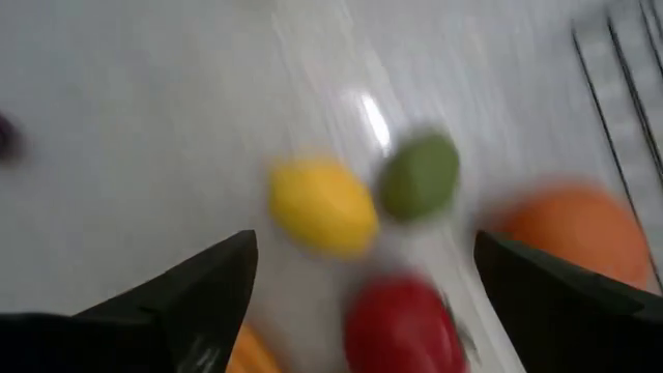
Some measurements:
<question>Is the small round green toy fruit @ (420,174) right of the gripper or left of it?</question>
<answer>Right</answer>
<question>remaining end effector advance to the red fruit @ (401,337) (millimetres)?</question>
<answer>37mm</answer>
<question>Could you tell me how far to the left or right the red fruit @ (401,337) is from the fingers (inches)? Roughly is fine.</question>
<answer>Right 1in</answer>
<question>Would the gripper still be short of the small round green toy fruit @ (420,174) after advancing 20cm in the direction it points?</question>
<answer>No</answer>
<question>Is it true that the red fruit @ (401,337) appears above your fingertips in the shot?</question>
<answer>No</answer>
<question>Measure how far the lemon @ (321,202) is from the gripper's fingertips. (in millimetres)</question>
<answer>79mm</answer>
